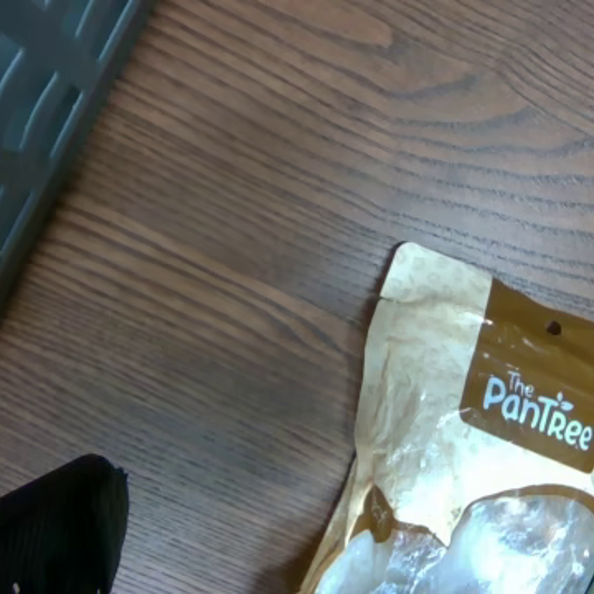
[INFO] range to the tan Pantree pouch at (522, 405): 214 mm.
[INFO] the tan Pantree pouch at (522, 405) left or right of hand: Right.
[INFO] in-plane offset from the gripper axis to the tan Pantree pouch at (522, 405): 60 mm to the right / 60 mm down.
